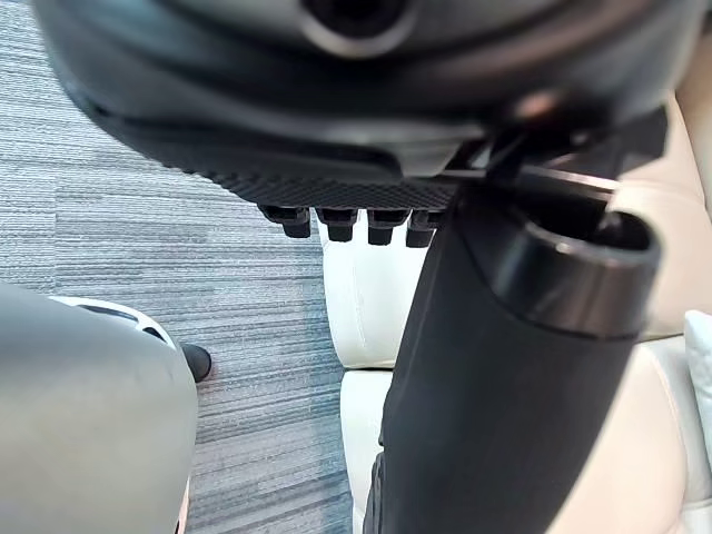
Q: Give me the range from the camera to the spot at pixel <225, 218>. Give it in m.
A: 0.594m
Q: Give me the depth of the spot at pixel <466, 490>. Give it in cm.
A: 5.8cm
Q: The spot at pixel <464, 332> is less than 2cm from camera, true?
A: No
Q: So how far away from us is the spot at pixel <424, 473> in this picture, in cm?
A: 6.3cm
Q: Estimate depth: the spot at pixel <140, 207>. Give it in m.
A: 0.543m
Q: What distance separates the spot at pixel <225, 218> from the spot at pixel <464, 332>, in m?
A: 0.620m
